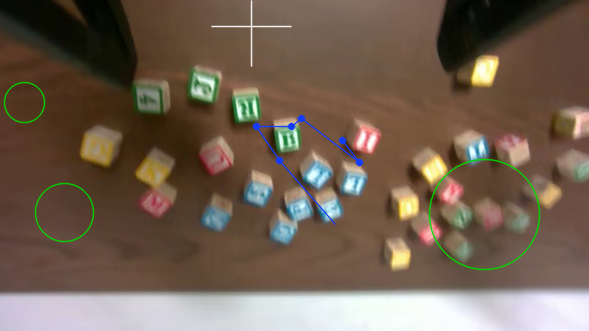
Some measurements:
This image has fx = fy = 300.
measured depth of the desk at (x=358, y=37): 0.353 m.
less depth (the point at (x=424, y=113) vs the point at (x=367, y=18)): The point at (x=367, y=18).
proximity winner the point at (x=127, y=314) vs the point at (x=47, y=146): The point at (x=47, y=146).
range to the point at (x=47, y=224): 0.399 m.
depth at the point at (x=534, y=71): 0.406 m.
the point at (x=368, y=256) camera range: 0.507 m.
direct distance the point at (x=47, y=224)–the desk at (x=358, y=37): 0.474 m.
